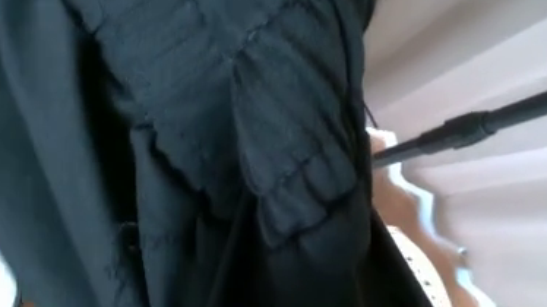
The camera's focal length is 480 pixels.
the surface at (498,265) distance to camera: 130.3 cm
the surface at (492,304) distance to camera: 144.5 cm
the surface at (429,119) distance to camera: 124.7 cm
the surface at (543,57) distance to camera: 89.4 cm
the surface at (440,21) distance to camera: 105.9 cm
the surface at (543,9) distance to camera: 81.7 cm
